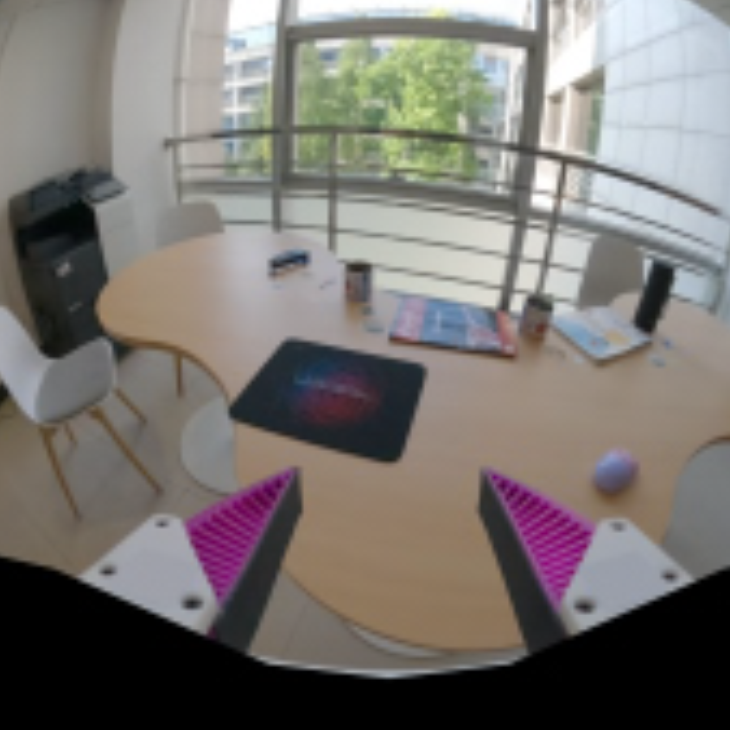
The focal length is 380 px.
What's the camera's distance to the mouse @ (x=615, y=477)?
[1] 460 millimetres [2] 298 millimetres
[1] 460 millimetres
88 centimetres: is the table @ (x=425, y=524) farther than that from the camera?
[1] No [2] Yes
[1] No
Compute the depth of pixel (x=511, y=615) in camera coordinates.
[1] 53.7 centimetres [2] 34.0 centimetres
[2] 34.0 centimetres
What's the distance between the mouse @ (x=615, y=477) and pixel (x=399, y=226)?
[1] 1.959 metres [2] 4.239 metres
[1] 1.959 metres
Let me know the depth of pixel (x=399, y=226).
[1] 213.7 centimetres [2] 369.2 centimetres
[1] 213.7 centimetres
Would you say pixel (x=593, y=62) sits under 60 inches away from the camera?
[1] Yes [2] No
[2] No
